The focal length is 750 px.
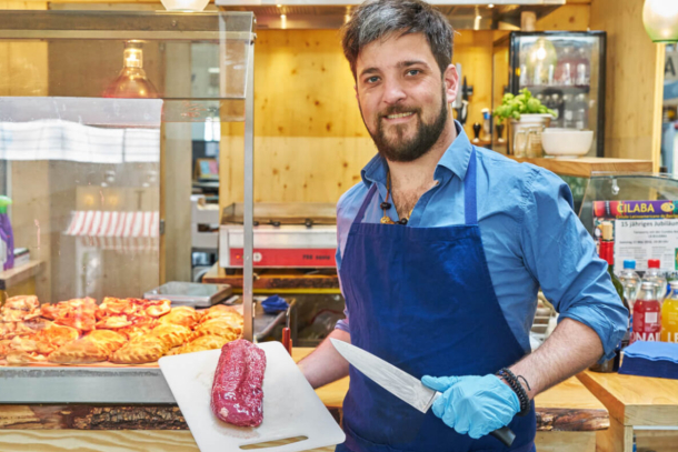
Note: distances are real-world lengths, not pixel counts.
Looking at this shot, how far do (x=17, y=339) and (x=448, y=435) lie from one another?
1.12 meters

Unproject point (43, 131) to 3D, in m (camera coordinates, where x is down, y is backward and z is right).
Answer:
(-0.26, -2.04, -0.80)

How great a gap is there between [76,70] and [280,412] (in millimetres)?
986

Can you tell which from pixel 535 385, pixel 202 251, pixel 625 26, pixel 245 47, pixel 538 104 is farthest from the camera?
pixel 202 251

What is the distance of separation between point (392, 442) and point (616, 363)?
0.95 metres

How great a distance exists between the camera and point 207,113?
208cm

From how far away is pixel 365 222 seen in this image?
172 cm

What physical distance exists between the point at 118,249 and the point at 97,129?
0.34 m

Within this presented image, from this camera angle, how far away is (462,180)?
161 centimetres

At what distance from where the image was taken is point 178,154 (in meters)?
7.37

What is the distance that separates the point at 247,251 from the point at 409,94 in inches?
23.0

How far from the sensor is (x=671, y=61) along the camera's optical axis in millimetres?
14847

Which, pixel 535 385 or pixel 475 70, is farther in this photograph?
pixel 475 70

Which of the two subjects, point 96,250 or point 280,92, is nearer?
point 96,250

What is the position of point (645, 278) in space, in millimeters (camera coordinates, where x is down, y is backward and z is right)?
(172, -2420, 1006)

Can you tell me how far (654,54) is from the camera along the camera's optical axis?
4.24 m

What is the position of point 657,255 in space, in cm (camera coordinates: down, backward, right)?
(10, -250, 108)

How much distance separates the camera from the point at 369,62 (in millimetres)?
1611

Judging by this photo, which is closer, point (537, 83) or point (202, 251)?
point (537, 83)

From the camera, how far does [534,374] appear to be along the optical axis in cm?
142

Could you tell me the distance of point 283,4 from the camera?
4.10 metres

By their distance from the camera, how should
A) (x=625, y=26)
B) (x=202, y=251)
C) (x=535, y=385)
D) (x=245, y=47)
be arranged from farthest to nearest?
(x=202, y=251)
(x=625, y=26)
(x=245, y=47)
(x=535, y=385)

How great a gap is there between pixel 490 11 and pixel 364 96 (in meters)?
2.89
